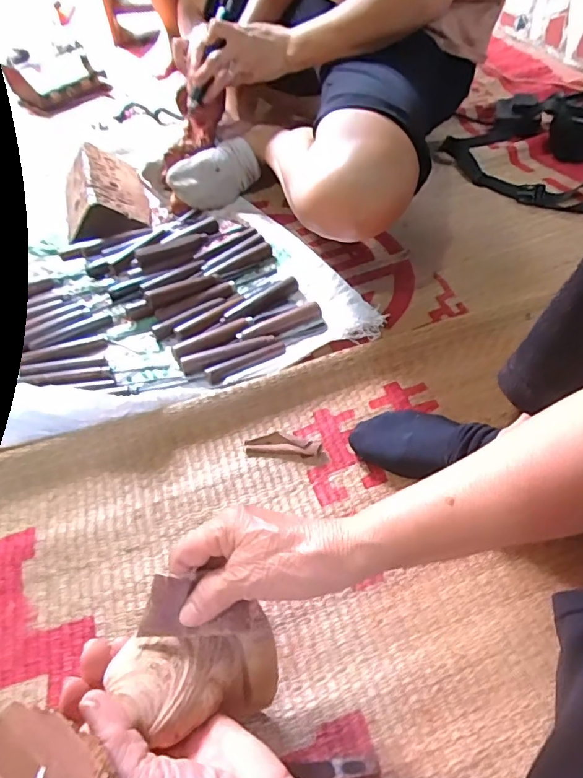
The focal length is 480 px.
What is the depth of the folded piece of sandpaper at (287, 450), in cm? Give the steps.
Endpoints: (244, 441), (322, 452)
Actual size ≈ 8.5 cm
Size in pixels = √((322 − 244)² + (452 − 441)²) = 79 px
Distance = focal length × actual size ÷ size in pixels = 480 × 8.5 ÷ 79 = 51.6 cm
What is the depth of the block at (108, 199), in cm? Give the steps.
Endpoints: (87, 143), (87, 240)
Actual size ≈ 15.3 cm
Size in pixels = 240 − 143 = 97 px
Distance = focal length × actual size ÷ size in pixels = 480 × 15.3 ÷ 97 = 75.7 cm
